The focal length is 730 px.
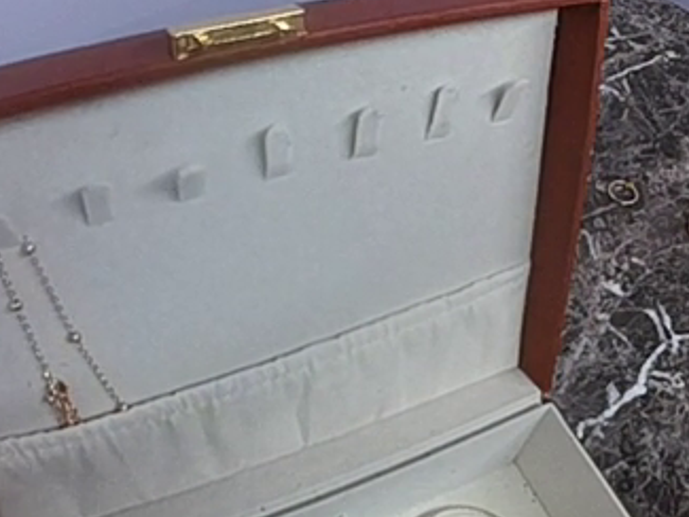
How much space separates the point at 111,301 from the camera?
0.666ft

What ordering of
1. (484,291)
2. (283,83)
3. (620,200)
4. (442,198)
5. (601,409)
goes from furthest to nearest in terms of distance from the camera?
(620,200) → (601,409) → (484,291) → (442,198) → (283,83)

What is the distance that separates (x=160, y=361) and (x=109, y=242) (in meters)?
0.048

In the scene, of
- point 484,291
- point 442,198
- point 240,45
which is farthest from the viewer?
point 484,291

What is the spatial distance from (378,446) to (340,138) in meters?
0.128

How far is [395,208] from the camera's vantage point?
9.06 inches

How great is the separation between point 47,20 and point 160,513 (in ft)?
1.117

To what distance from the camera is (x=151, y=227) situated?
196 mm

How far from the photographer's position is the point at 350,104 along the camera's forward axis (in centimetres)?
20.1

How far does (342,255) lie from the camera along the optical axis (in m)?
0.231

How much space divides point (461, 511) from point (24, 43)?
15.31 inches

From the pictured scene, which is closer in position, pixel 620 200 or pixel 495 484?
pixel 495 484

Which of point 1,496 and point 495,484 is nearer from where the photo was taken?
point 1,496

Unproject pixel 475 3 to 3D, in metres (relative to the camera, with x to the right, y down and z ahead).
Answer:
(0.036, -0.070, 0.189)

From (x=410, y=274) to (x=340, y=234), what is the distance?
36 millimetres

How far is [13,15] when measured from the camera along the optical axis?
420 millimetres

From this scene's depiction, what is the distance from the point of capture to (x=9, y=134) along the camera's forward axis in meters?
0.162

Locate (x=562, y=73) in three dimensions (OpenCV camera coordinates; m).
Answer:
(0.071, -0.060, 0.223)

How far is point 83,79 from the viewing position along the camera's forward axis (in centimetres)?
15.5

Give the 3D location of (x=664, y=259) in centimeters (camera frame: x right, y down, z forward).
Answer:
(20.3, 0.3, 43.3)

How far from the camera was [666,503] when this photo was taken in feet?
1.069

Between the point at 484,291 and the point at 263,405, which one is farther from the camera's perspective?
the point at 484,291

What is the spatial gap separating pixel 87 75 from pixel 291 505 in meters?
0.173
